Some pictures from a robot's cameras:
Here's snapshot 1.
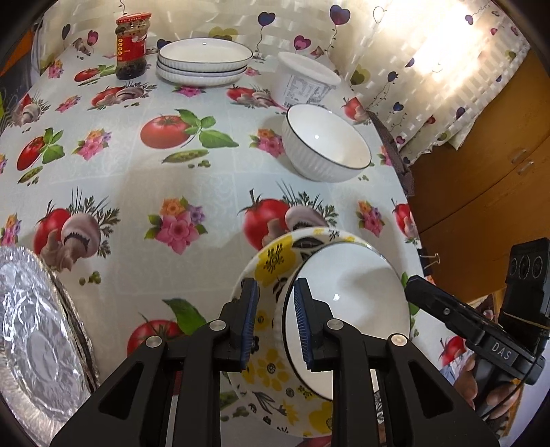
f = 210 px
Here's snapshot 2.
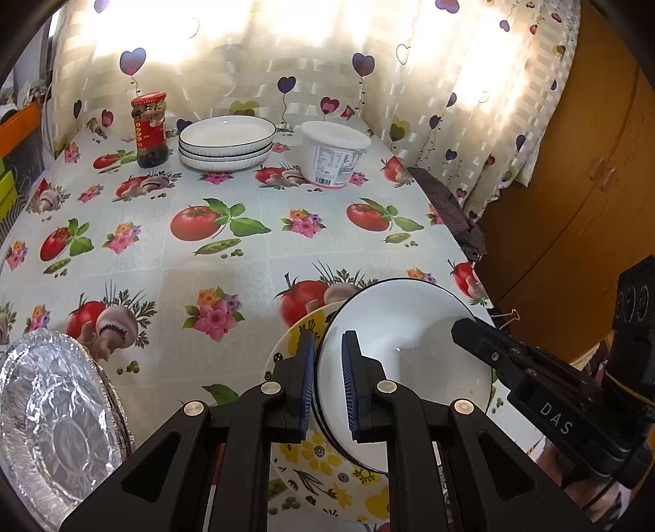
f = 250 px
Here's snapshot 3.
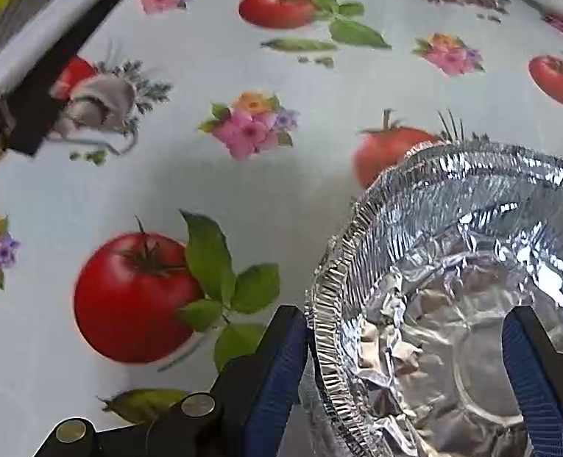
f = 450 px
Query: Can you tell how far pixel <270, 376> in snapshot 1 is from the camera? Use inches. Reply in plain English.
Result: The depth of pixel <270, 376> in snapshot 1 is 6 inches.
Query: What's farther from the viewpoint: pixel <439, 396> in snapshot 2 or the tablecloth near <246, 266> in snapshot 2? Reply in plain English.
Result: Of the pair pixel <439, 396> in snapshot 2 and the tablecloth near <246, 266> in snapshot 2, the one farther out is the tablecloth near <246, 266> in snapshot 2.
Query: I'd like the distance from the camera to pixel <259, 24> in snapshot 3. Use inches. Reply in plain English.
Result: The range from the camera to pixel <259, 24> in snapshot 3 is 13 inches.
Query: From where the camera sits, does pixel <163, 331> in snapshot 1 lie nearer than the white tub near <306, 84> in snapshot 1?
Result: Yes.
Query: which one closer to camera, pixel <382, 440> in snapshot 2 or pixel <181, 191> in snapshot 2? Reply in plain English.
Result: From the camera's viewpoint, the closer of pixel <382, 440> in snapshot 2 and pixel <181, 191> in snapshot 2 is pixel <382, 440> in snapshot 2.
